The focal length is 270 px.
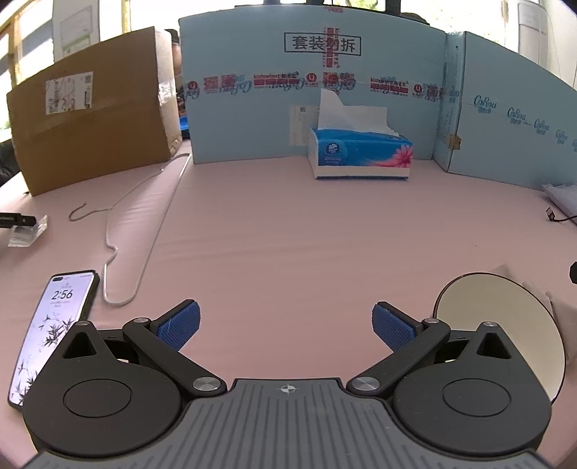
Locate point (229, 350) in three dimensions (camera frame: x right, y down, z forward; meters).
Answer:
(-0.042, 0.078, 0.180)

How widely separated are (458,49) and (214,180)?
0.49 meters

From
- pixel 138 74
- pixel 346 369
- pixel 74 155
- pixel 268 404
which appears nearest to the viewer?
pixel 268 404

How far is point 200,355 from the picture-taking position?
0.17 meters

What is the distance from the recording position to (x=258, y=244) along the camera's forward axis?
0.905 ft

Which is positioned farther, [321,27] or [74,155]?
[74,155]

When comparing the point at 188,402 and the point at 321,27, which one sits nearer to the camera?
the point at 188,402

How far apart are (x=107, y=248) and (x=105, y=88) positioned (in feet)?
1.12

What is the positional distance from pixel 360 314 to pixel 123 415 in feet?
0.62

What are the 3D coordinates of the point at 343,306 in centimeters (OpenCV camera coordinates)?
(4.5, 5.2, 21.1)

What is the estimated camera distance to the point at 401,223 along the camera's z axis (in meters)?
0.30

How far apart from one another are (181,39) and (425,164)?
19.89 inches

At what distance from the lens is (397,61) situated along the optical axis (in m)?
0.37

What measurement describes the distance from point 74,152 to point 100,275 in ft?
1.27

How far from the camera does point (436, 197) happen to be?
35.8 centimetres

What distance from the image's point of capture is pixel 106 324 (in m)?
0.19

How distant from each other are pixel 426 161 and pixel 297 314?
448mm

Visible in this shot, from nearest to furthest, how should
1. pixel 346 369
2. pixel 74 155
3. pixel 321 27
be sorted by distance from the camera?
1. pixel 346 369
2. pixel 321 27
3. pixel 74 155

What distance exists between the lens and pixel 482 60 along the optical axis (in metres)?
0.29

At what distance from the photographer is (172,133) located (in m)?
0.50

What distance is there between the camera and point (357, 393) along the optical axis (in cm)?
5.8

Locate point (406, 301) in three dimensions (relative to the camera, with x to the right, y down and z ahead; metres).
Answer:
(0.102, 0.050, 0.211)

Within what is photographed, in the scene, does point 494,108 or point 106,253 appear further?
point 494,108
